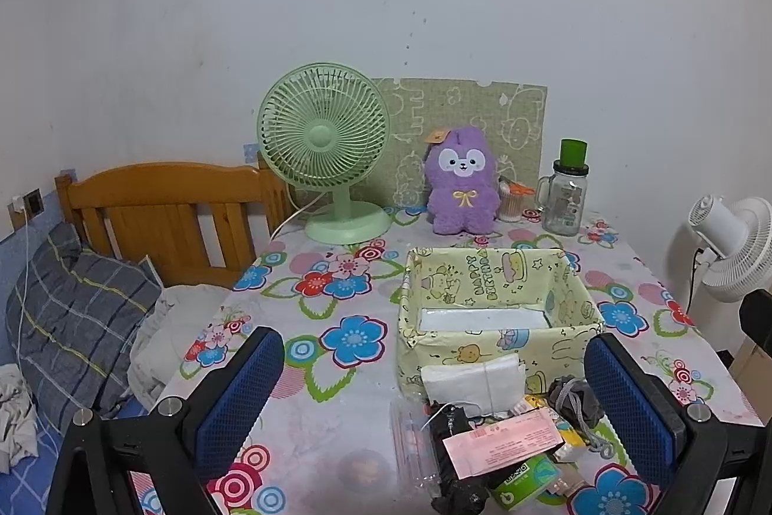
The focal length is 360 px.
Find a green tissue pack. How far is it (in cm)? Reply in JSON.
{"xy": [526, 484], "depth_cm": 23.0}
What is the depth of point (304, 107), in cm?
51.3
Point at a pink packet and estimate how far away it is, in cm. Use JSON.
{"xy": [503, 448], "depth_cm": 24.5}
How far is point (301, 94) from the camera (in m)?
0.504
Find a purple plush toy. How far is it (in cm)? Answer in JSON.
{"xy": [463, 183], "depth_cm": 68.4}
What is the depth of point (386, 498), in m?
0.244
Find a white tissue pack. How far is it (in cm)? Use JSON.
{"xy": [476, 384], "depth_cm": 29.9}
